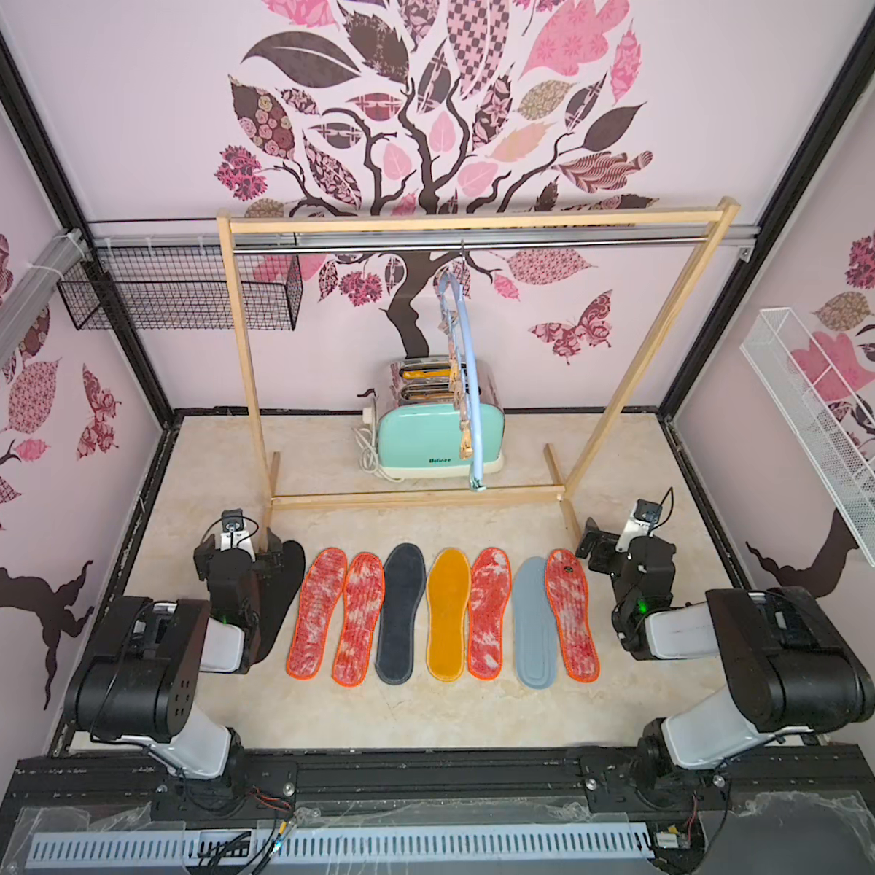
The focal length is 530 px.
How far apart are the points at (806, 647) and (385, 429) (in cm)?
68.9
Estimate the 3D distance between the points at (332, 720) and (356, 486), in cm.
45.4
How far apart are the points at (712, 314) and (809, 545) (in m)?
0.483
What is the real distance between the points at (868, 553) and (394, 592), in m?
0.686
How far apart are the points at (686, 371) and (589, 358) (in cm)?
21.4
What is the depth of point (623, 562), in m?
0.772
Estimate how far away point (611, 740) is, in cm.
79.6
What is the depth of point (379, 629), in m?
0.905
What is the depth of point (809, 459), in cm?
80.2
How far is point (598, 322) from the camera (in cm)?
111.2
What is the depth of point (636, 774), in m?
0.733
